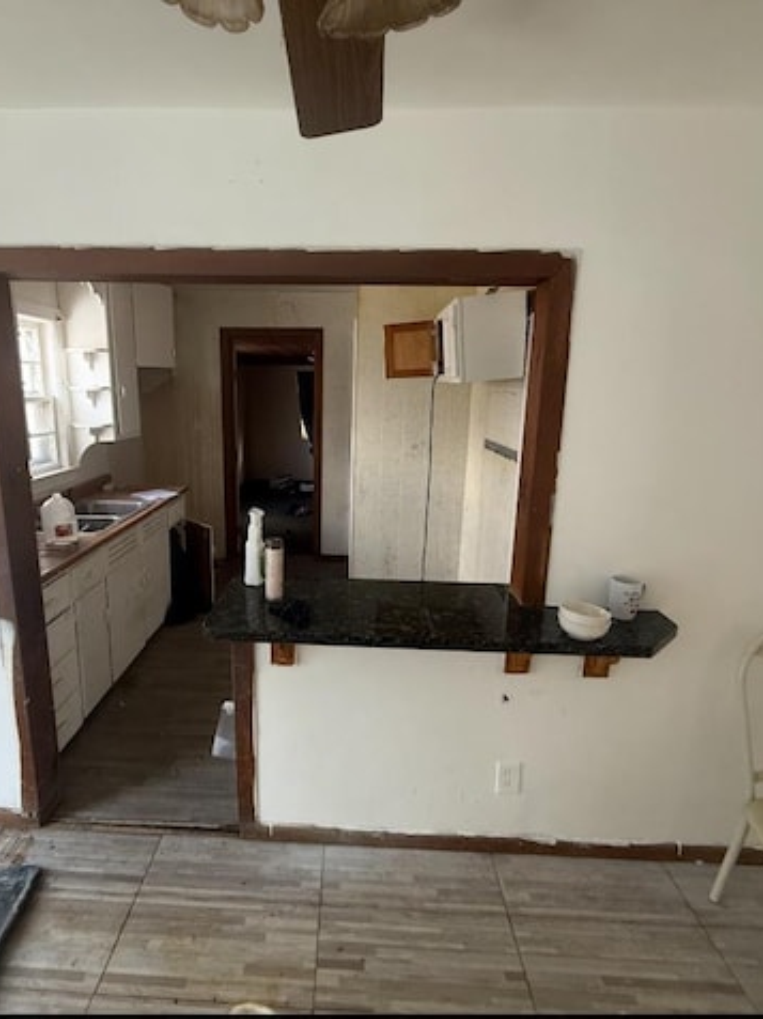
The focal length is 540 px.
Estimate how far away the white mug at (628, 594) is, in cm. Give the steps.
Edge pixels: (625, 575), (625, 621)
Actual size ≈ 13.7 cm
Size in the image = 621 − 575 = 46 px
Depth = focal length × actual size ÷ size in the image = 540 × 13.7 ÷ 46 = 160.8 cm
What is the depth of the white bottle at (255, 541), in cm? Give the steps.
Edge pixels: (254, 506), (253, 587)
Actual size ≈ 27.7 cm
Size in the image = √((254 − 253)² + (587 − 506)²) = 81 px
Depth = focal length × actual size ÷ size in the image = 540 × 27.7 ÷ 81 = 184.7 cm
